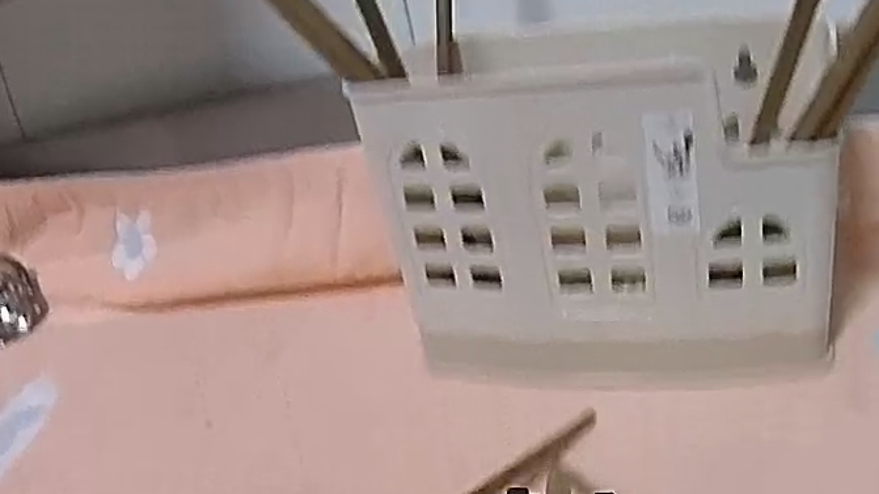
Which side of the image centre has room free of the white holder at 584,211, left or right? -> Left
If you counted objects on each side of the photo's vertical midline, which side's count, left or right, would leave out the metal spoon at 9,305? -> Right
